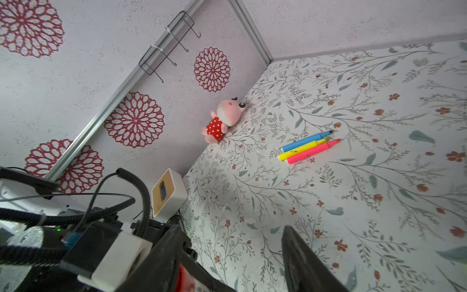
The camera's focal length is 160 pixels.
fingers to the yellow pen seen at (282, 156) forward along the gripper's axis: 11.4 in
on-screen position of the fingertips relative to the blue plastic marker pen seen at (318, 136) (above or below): below
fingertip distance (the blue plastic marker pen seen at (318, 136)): 14.0 in
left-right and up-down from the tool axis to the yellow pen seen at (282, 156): 5.2 in right, then 5.1 in down
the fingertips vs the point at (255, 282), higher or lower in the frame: higher
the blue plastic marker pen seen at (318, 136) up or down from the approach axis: down
